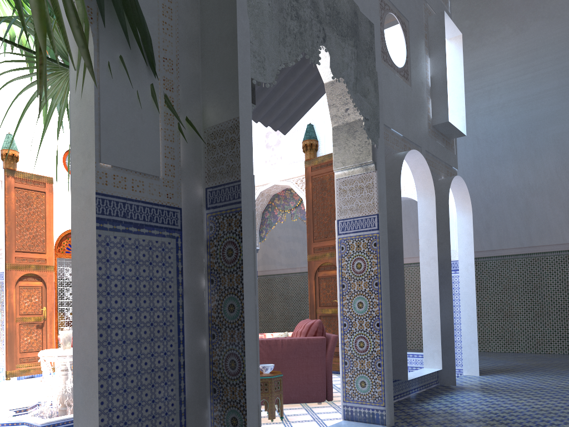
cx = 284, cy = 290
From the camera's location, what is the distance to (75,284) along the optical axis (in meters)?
1.59

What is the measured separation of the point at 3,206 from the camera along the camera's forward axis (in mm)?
5799

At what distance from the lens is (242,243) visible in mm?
1959

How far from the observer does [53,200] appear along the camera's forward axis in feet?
20.4

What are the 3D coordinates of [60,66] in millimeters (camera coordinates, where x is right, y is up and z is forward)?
(-964, 965, 2098)

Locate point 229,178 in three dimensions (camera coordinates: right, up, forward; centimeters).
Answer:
(-23, 46, 201)

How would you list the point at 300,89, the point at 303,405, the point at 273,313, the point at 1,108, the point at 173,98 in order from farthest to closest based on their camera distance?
1. the point at 273,313
2. the point at 1,108
3. the point at 303,405
4. the point at 300,89
5. the point at 173,98

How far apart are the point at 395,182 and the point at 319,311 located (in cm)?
253

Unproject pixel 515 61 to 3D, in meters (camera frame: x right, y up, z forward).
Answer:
(3.14, 3.10, 6.60)

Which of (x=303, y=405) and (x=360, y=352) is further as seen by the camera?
(x=303, y=405)

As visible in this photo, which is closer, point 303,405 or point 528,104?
point 303,405

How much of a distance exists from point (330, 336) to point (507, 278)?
149 inches

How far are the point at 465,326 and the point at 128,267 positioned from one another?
3.71m

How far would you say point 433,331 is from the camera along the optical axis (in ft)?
12.7

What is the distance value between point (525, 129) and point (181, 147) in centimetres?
601

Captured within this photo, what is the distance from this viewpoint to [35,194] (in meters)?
6.05

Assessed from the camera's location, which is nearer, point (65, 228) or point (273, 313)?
point (65, 228)

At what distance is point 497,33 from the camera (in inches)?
266

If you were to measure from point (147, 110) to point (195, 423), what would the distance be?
126 cm

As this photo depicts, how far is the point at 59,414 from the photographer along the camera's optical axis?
3.79 meters

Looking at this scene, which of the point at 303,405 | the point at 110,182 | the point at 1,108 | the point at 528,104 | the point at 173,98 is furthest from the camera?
the point at 528,104

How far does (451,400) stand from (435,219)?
1.40m

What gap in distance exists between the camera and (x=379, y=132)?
2.82m
